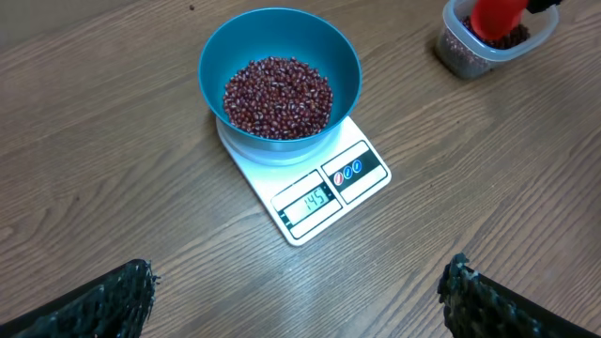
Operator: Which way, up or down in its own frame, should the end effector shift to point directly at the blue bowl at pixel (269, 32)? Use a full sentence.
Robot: To aim directly at the blue bowl at pixel (269, 32), the end effector must shift, in its own frame, up.
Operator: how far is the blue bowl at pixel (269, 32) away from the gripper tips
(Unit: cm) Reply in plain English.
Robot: Straight-line range from the fingertips to the blue bowl at pixel (269, 32): 32.8 centimeters.
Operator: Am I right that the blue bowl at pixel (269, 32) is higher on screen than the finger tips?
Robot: Yes.
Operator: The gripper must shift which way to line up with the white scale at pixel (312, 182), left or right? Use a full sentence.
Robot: To line up with the white scale at pixel (312, 182), the gripper must shift right.
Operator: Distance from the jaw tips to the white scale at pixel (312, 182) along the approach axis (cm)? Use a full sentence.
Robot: Moving straight along its axis, the tool tip reaches the level of the white scale at pixel (312, 182) after 24.3 centimeters.
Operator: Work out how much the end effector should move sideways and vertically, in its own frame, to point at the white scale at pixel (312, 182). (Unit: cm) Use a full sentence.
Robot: Aligning the claw with the white scale at pixel (312, 182) in the gripper's own frame takes 1.3 centimeters to the right and 9.7 centimeters down.
